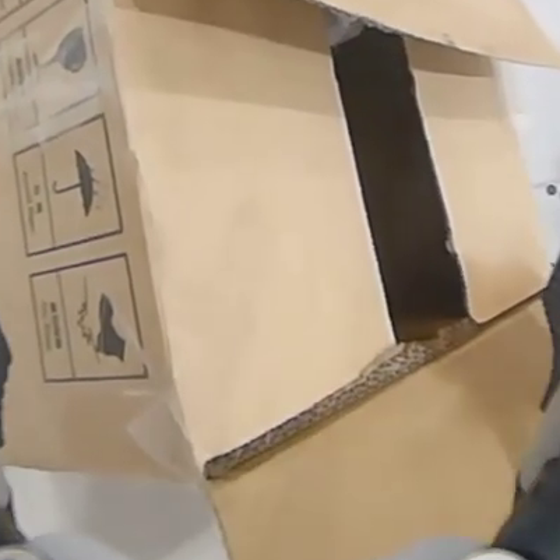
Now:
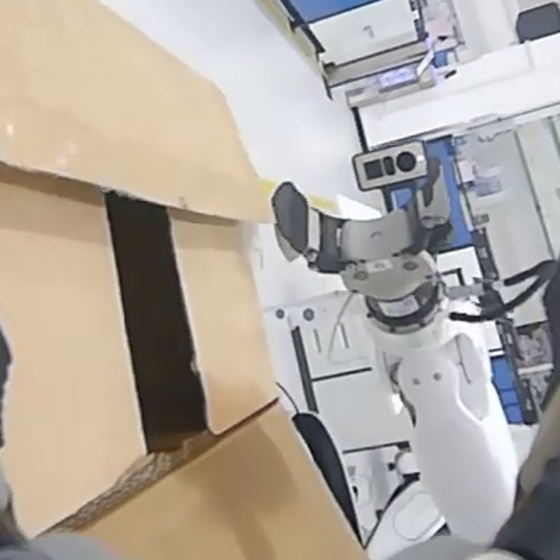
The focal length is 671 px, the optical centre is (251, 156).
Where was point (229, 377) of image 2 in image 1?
[493, 259]
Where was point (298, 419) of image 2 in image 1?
out of view
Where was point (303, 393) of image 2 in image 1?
out of view
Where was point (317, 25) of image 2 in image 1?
out of view
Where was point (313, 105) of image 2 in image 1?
out of view
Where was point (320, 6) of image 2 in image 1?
out of view
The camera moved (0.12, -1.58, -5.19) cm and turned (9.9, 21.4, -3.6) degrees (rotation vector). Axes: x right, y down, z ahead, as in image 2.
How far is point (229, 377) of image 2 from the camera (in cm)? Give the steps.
Match in image 1: (493, 259)
Lens distortion: small
Without the rotation = (493, 259) rotated by (-9.9, -21.4, 3.6) degrees = (226, 381)
Shift in y = 381 - 377 = 4 px, too small to triangulate
Depth by eye: about 38.2 cm
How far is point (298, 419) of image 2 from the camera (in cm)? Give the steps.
Match in image 1: out of view, so can't triangulate
Depth by eye: about 215.3 cm
